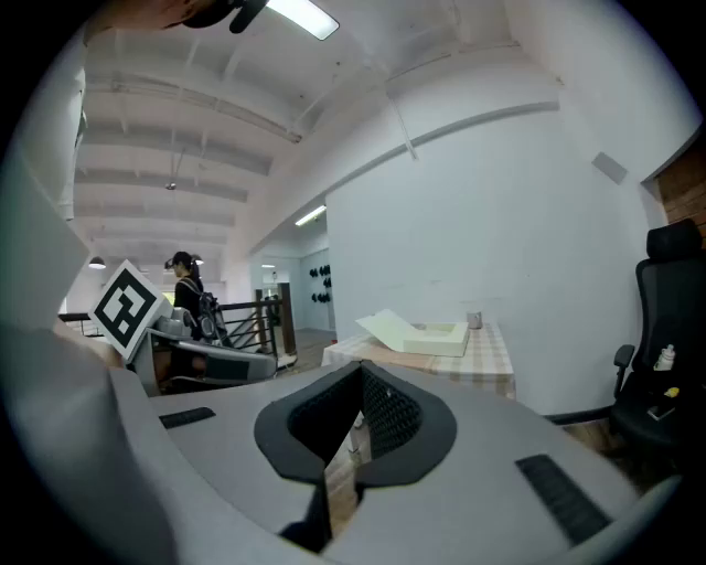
1. What's the z-distance of the box near x=425, y=331 from the camera in m?
About 0.88m.
2. the spot at x=403, y=228 vs the spot at x=243, y=323, which is further away
The spot at x=243, y=323.
3. Can you tell me which is farther away, the spot at x=424, y=233 or the spot at x=310, y=333?
The spot at x=310, y=333.
